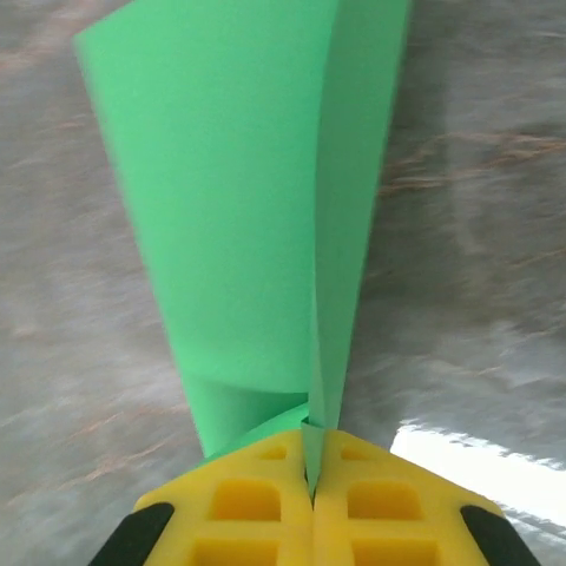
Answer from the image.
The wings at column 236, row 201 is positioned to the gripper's left.
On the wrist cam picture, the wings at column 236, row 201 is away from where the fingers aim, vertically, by 3.4 cm up.
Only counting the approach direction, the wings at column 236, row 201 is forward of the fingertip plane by 6.3 cm.
